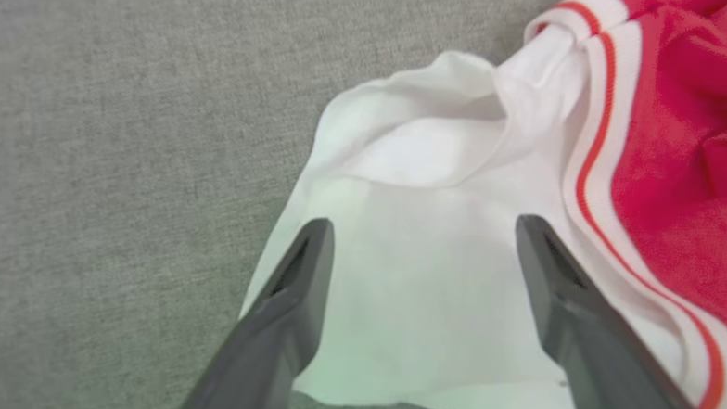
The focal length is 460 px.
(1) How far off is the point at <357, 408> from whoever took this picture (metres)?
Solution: Estimated at 0.134 metres.
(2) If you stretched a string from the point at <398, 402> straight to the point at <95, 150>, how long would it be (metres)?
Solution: Looks like 0.118 metres.
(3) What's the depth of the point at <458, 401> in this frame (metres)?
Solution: I'd say 0.130 metres.
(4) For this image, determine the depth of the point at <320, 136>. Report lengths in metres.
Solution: The camera is 0.140 metres from the point at <320, 136>.
